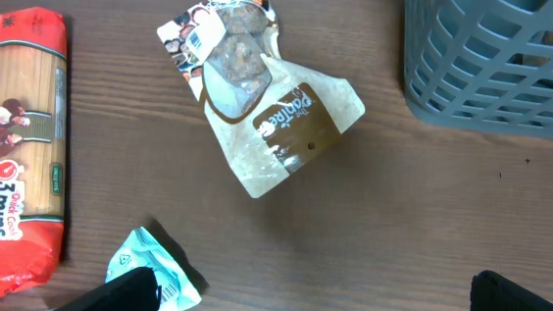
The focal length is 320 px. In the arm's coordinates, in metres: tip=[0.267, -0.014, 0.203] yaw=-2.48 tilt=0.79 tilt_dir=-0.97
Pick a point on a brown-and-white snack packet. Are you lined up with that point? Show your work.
Brown-and-white snack packet: at (281, 109)
Spot straight below the gripper: (299, 284)
Gap right in the image ≈ -0.022 m
Gap up in the image ≈ 0.162 m
Image right, in the arm's axes = (cos(yaw), sin(yaw)) = (cos(-2.48), sin(-2.48)) = (-0.789, -0.614)
Image up, in the arm's axes = (-sin(yaw), cos(yaw)) = (0.614, -0.789)
Move = gap right × image right + gap up × image up = -0.022 × (-0.789, -0.614) + 0.162 × (0.614, -0.789) = (0.117, -0.114) m
Goal = tip + move = (0.267, -0.014) + (0.117, -0.114) = (0.384, -0.128) m
Distance to move = √(0.117² + (-0.114)²) = 0.163 m
Lined up (within 0.02 m)? 0.163 ≥ 0.02, so no
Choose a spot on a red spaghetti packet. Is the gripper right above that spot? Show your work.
Red spaghetti packet: at (33, 40)
Spot straight below the gripper: (299, 284)
Gap right in the image ≈ -0.280 m
Gap up in the image ≈ 0.232 m
Image right, in the arm's axes = (cos(yaw), sin(yaw)) = (cos(-2.48), sin(-2.48)) = (-0.789, -0.614)
Image up, in the arm's axes = (-sin(yaw), cos(yaw)) = (0.614, -0.789)
Move = gap right × image right + gap up × image up = -0.280 × (-0.789, -0.614) + 0.232 × (0.614, -0.789) = (0.363, -0.011) m
Goal = tip + move = (0.267, -0.014) + (0.363, -0.011) = (0.630, -0.025) m
Distance to move = √(0.363² + (-0.011)²) = 0.363 m
Lined up (within 0.02 m)? 0.363 ≥ 0.02, so no
